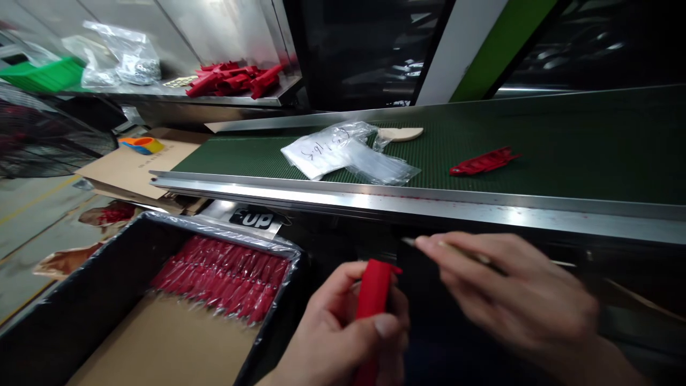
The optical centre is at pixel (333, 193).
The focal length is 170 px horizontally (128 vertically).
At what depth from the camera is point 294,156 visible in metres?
0.424

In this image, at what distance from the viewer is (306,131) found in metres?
0.524

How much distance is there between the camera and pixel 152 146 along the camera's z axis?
0.761m

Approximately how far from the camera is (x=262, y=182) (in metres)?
0.382

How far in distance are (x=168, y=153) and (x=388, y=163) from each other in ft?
3.124

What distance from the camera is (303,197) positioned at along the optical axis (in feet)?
1.131

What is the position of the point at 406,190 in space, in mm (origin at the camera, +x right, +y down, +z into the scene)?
(128, -8, 298)

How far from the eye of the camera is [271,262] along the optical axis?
53.8cm

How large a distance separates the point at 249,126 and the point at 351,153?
0.477m

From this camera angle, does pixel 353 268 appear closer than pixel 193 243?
Yes

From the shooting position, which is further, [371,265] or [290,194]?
[290,194]

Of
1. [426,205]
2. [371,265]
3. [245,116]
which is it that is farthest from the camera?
[245,116]

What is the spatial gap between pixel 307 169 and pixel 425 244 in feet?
1.014

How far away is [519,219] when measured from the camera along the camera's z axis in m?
0.235

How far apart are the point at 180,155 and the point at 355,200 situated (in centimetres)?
84.8

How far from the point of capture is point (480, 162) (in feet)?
1.004

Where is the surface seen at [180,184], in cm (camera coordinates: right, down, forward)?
(-43.1, -3.8, 48.4)

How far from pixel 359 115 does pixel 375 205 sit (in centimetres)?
36.5

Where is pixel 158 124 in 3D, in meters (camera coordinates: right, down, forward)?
(-1.070, -0.564, 1.042)

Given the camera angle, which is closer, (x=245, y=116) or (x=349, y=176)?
(x=349, y=176)

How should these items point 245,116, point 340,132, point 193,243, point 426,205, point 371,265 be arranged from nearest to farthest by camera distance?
point 371,265, point 426,205, point 340,132, point 193,243, point 245,116

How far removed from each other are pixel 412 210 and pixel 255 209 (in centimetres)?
56.9

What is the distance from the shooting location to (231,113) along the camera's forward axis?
2.347 feet
